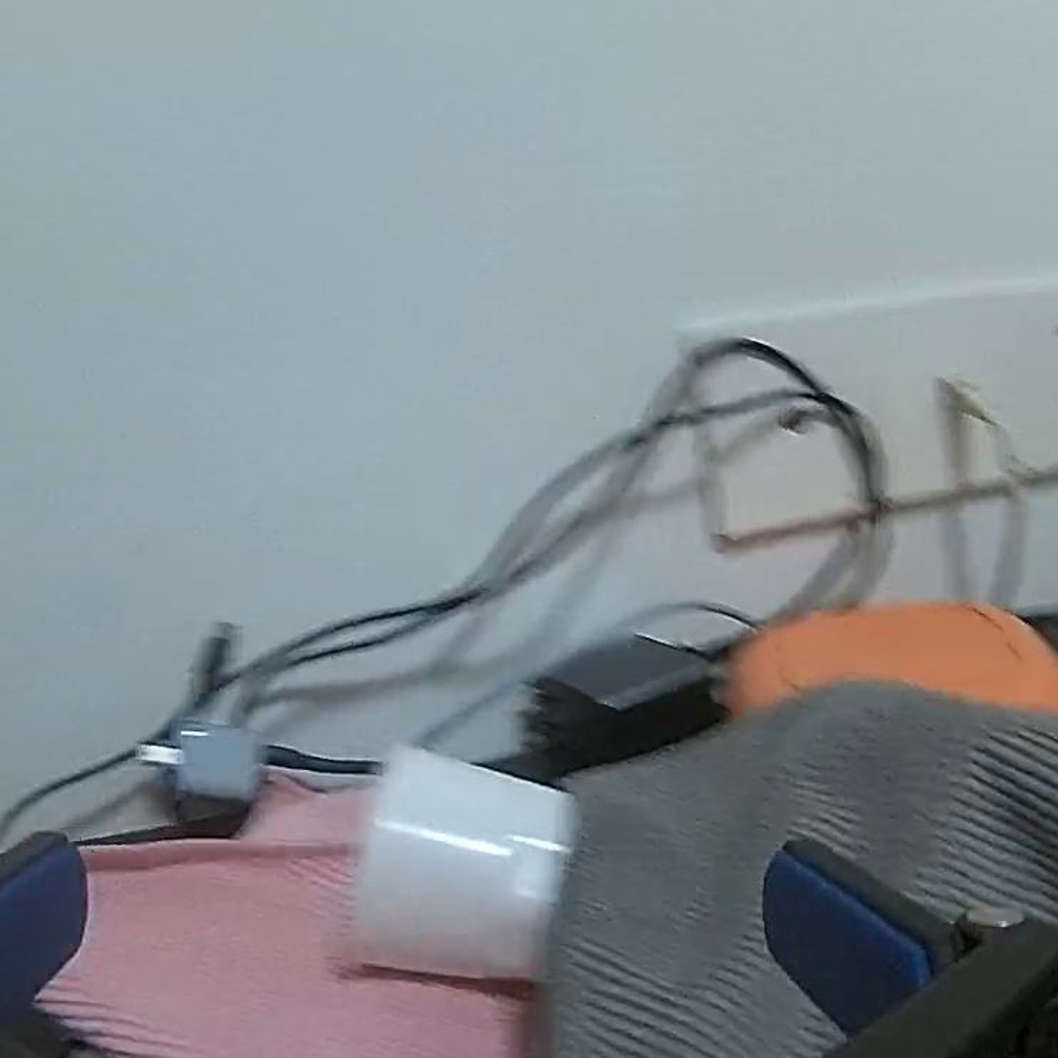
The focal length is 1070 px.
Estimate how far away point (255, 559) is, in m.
0.43
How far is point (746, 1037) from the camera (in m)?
0.20
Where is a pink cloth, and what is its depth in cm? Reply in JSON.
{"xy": [281, 1008], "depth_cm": 25.2}
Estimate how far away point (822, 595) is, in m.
0.45
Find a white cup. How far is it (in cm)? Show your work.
Location: (459, 880)
Edges: (433, 976), (483, 767)
Span in the image = sqrt((483 - 433)^2 + (976 - 767)^2) = 215 px
Real span ≈ 5.5 cm
Depth = focal length * real span / span in the image = 1070 * 5.5 / 215 = 27.4 cm
